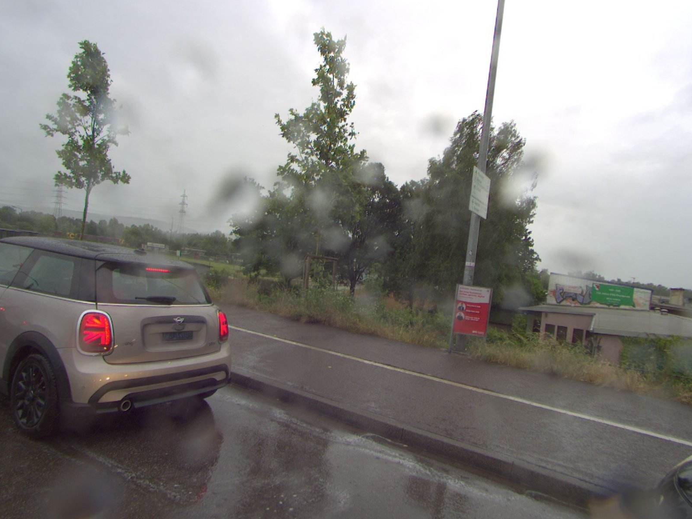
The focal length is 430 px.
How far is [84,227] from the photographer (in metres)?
17.1

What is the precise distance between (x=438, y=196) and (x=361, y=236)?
42.0 feet

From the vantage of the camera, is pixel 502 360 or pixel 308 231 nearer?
pixel 502 360

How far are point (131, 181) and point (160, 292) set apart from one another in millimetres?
15344

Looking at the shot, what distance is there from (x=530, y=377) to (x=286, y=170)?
6.63 metres

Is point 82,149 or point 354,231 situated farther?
point 354,231

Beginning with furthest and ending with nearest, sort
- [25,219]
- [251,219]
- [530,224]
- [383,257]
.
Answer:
1. [530,224]
2. [383,257]
3. [251,219]
4. [25,219]

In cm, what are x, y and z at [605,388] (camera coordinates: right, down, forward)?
(403, 193, 667)

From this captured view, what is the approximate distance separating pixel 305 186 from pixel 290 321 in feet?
13.5

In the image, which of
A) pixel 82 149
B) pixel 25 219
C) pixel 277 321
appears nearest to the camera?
pixel 277 321

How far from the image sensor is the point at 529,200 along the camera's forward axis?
33.2m

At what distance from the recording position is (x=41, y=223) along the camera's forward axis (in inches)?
811

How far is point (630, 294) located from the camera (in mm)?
47905

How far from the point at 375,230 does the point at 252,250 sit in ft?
40.1

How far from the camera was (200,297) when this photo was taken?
3.93 meters

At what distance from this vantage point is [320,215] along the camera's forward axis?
11.6m

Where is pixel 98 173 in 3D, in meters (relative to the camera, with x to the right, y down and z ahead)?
(-10.01, -3.35, 17.29)

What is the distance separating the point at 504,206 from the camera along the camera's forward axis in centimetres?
3515

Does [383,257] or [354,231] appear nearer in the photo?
[354,231]

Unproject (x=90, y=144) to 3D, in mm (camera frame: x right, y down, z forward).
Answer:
(-10120, -4388, 16998)

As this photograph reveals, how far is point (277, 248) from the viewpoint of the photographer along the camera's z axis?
1688 inches

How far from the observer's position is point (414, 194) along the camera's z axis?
1333 inches

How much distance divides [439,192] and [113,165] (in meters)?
24.3
